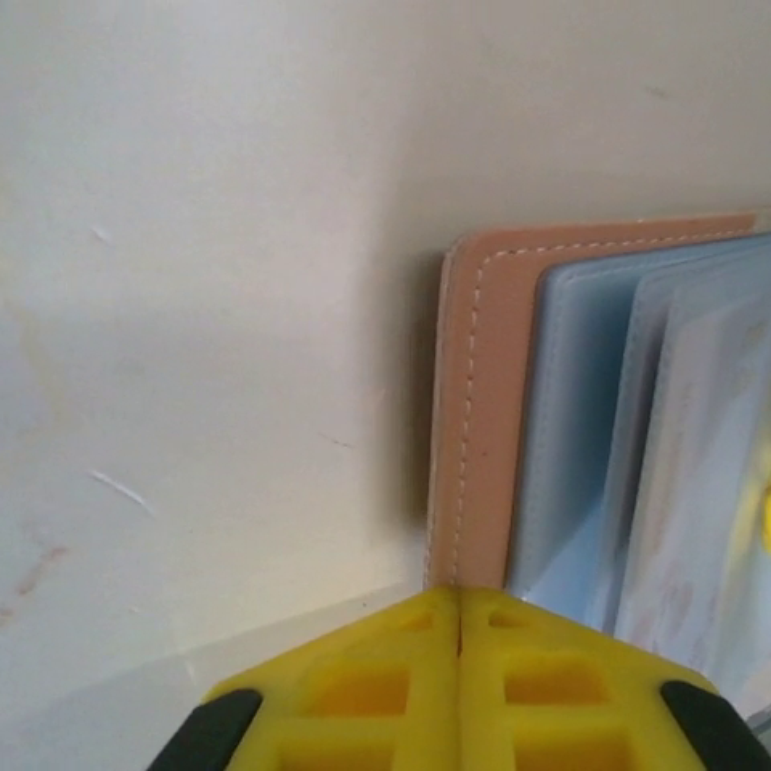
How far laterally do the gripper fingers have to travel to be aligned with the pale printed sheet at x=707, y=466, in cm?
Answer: Right by 4 centimetres
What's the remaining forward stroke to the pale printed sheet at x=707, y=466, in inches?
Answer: 1 inch
